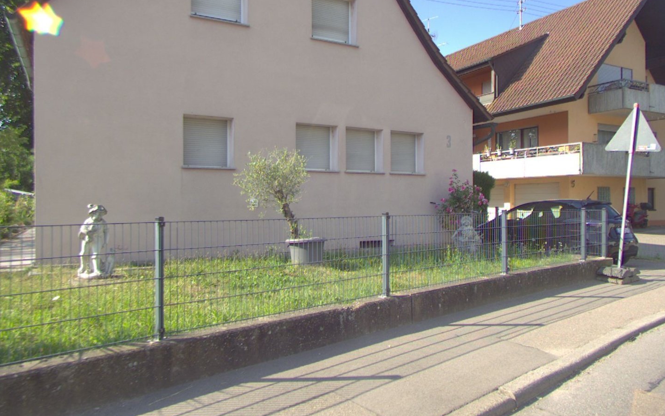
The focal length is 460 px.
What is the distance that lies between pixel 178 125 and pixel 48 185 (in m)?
2.40

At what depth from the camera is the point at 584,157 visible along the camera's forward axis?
721 inches

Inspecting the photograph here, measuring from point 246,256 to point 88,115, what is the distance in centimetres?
362

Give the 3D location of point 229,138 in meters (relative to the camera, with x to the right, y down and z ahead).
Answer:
(-2.10, -1.36, 9.18)

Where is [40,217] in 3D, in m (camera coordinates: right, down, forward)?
(-4.83, 0.16, 7.33)

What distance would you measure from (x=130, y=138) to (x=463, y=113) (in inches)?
319

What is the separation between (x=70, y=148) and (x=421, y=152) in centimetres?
776

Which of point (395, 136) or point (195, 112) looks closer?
point (195, 112)

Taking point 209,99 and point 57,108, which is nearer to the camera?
point 57,108

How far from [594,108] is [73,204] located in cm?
2125

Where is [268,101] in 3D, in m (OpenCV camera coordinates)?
(-1.31, -2.08, 9.26)

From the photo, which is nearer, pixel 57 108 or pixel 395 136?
pixel 57 108

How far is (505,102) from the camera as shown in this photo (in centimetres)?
2128

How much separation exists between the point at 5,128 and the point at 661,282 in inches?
576

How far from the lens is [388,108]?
35.4 ft

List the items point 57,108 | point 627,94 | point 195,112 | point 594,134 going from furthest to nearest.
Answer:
1. point 594,134
2. point 627,94
3. point 195,112
4. point 57,108

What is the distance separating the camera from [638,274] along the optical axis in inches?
353

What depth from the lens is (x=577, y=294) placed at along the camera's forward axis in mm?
7921

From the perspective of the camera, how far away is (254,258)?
8.11 metres

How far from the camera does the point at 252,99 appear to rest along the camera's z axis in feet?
29.9

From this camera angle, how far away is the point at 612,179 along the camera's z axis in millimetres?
21904

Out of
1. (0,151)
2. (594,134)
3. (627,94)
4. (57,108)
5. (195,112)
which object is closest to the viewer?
(57,108)

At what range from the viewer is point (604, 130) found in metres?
22.2
